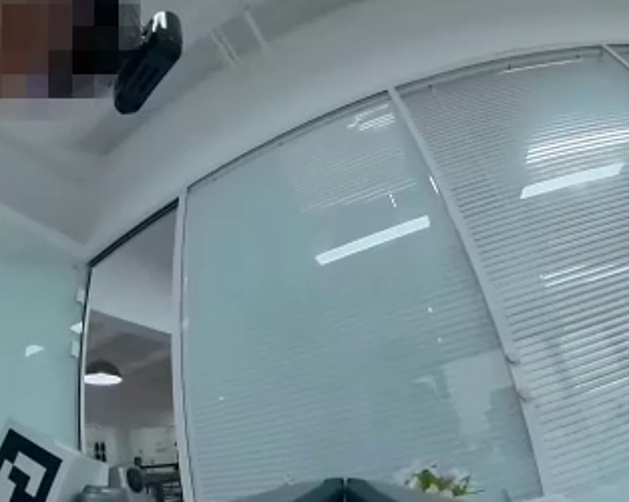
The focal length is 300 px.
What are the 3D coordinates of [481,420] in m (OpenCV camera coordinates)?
(0.416, 0.405, 0.601)

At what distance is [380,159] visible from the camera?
1144 mm

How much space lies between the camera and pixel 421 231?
3.046 feet

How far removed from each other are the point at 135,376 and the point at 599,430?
4.063 m

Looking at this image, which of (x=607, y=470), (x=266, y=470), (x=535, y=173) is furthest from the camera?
(x=535, y=173)

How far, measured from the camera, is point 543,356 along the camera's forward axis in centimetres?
61.1

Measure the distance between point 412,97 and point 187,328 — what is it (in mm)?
1342

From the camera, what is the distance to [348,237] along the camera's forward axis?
1029mm

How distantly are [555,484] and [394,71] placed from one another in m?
1.691

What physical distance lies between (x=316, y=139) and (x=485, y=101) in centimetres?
71.1

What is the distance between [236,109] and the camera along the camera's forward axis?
5.849ft

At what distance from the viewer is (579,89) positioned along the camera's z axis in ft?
3.162

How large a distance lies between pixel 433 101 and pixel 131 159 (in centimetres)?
205.6

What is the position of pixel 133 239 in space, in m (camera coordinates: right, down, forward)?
(-1.104, -0.109, 1.778)

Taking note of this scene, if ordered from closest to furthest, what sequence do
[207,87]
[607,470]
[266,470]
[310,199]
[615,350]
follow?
[607,470], [615,350], [266,470], [310,199], [207,87]

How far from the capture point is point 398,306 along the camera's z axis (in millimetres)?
842

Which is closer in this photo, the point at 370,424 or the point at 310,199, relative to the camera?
the point at 370,424

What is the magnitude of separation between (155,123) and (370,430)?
256.1 centimetres

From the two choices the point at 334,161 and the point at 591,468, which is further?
the point at 334,161

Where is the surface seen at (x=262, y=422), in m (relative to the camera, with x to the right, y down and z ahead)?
(-0.176, 0.527, 0.842)

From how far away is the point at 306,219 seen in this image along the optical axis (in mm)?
1147

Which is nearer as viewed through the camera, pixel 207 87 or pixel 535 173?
pixel 535 173

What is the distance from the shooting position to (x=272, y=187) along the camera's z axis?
1.315 metres
